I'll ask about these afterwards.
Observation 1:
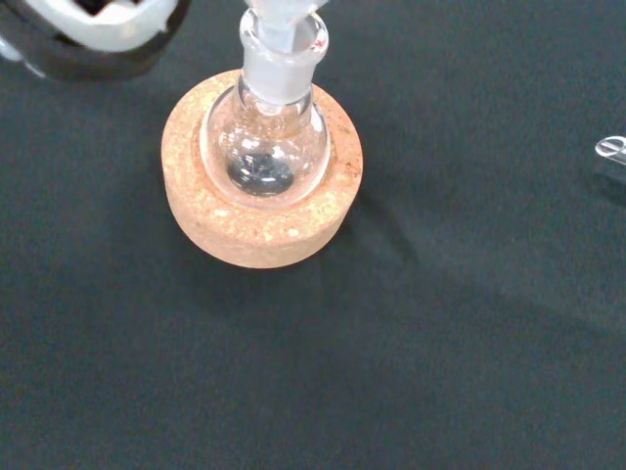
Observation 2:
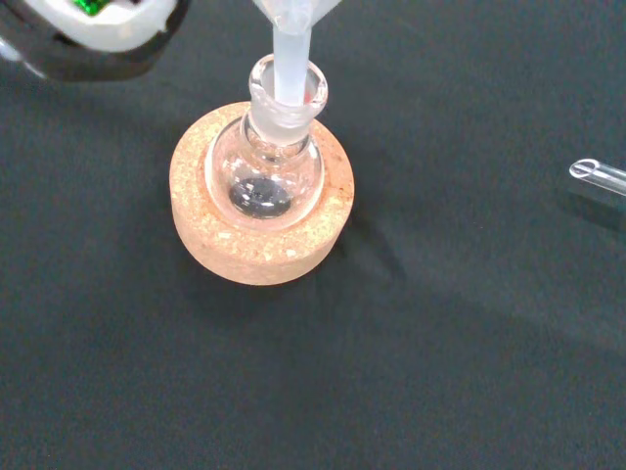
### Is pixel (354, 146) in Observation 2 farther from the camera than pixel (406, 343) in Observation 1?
yep

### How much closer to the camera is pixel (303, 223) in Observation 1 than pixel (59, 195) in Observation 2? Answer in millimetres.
39

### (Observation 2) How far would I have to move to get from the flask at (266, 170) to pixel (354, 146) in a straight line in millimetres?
84

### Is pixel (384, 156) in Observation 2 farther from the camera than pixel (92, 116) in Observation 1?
yep

